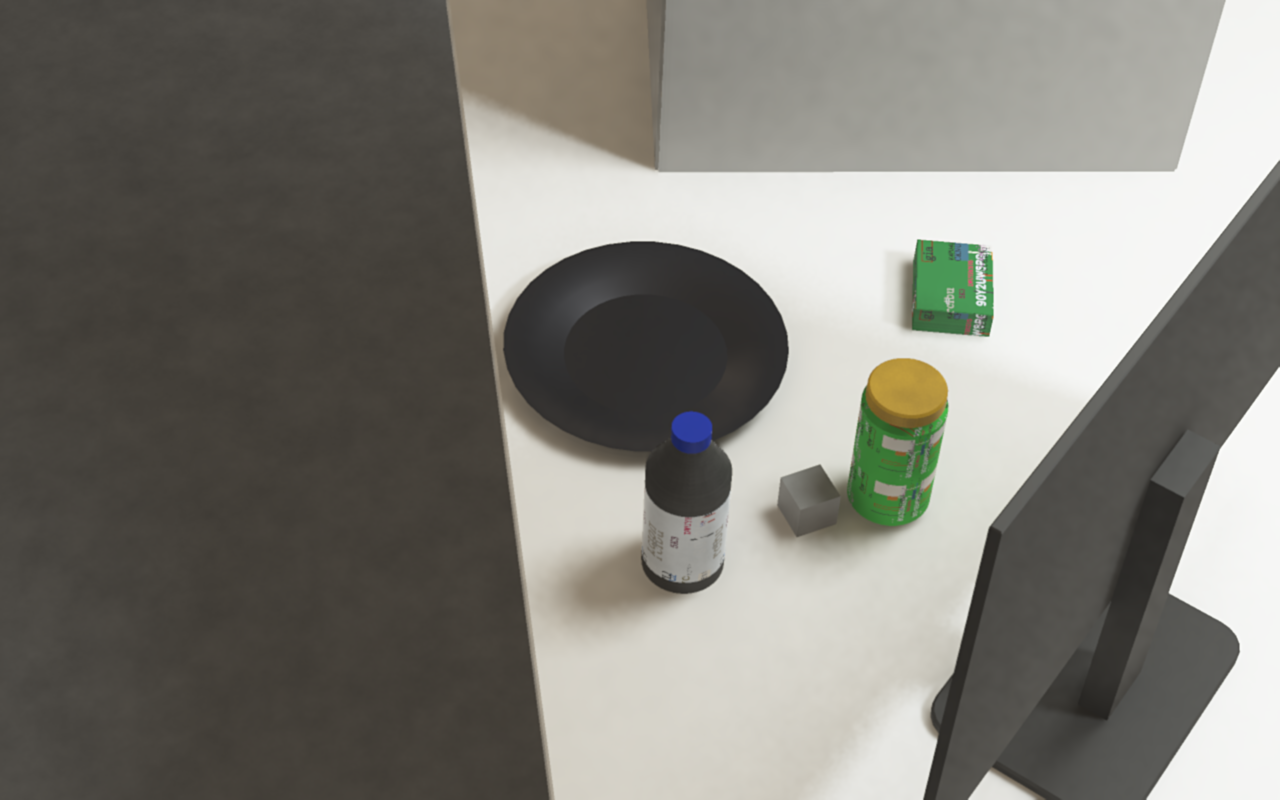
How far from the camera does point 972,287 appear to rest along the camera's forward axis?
1907 millimetres

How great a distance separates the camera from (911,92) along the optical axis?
1.970 meters

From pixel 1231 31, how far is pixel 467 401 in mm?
1058

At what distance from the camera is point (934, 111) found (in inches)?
78.26

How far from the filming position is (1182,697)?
1.653 meters

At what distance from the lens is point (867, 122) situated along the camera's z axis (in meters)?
1.995

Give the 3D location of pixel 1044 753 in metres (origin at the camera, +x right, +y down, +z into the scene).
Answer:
(0.301, 0.263, 1.617)

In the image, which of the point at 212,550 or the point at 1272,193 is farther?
the point at 212,550

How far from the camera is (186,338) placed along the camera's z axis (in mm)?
2812

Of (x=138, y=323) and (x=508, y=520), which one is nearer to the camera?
(x=508, y=520)

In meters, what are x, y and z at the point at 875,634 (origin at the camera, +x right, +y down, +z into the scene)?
(0.184, 0.183, 1.696)

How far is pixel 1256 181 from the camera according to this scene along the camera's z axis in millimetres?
2049

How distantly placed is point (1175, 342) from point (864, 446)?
44.4 centimetres

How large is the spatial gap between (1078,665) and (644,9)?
2.820ft

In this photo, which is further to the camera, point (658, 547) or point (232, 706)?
point (232, 706)

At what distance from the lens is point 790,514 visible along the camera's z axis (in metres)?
1.754

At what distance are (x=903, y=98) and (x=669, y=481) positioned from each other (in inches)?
20.79
